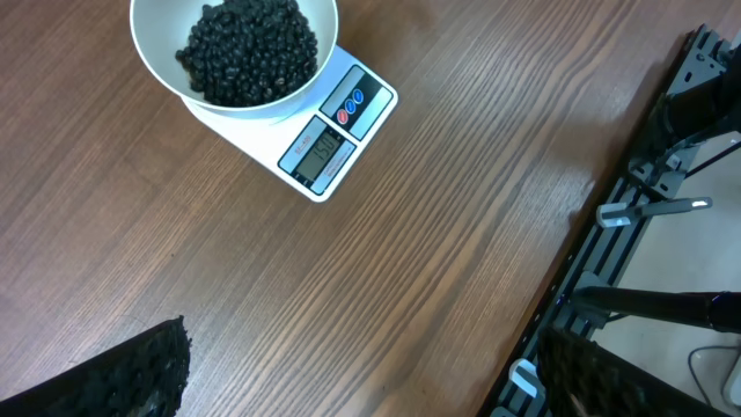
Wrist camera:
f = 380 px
(1) Still short of the scale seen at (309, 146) after the jaws advance 750 mm straight ahead?
Solution: no
(2) how far left-right is the scale relative to the hand
Solution: left: 64 mm
(3) What's the approach distance from the fingertips to the white bowl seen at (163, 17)?
Solution: 299 mm
(4) For alignment with the white bowl, would you move the gripper left or right?
Solution: left
